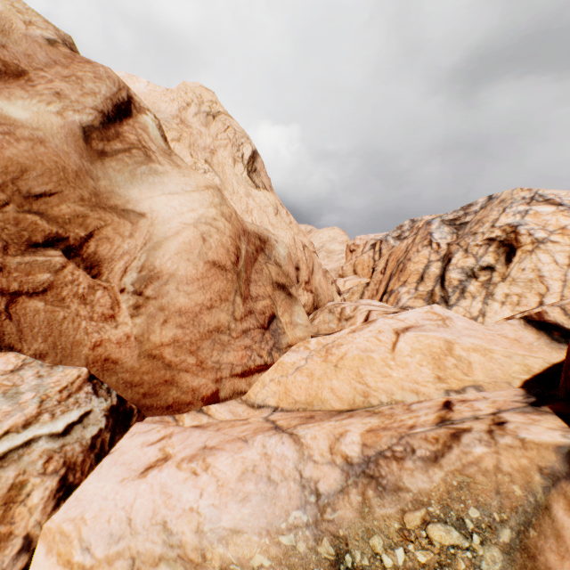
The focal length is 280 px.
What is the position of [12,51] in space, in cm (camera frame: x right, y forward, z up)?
(-715, 747, 613)

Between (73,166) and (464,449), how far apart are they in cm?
1016

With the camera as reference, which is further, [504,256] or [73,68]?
[504,256]

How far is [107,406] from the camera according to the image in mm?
7031

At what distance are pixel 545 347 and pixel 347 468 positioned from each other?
21.3 feet

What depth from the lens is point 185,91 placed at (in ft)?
54.9

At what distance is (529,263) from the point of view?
658 inches

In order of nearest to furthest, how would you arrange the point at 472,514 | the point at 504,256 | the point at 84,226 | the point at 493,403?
the point at 472,514 < the point at 493,403 < the point at 84,226 < the point at 504,256

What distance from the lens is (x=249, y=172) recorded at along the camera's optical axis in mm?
17031

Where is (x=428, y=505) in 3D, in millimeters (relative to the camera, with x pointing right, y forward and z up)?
(2068, 4098, -3169)

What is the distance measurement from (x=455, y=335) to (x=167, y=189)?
9.73 metres

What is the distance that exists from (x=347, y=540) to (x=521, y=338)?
7199 millimetres

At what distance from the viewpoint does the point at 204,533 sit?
473 cm

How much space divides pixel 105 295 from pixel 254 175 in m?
12.6

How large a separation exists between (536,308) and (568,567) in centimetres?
978

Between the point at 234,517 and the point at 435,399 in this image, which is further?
the point at 435,399

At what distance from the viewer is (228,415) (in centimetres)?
868

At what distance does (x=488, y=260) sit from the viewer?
18422 millimetres

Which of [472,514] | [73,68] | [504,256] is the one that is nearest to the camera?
[472,514]

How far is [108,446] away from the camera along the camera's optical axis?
260 inches

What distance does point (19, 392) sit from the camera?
5.86 m

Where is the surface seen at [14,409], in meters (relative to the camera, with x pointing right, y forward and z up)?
(-5.25, 5.54, -2.41)

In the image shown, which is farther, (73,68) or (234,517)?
(73,68)
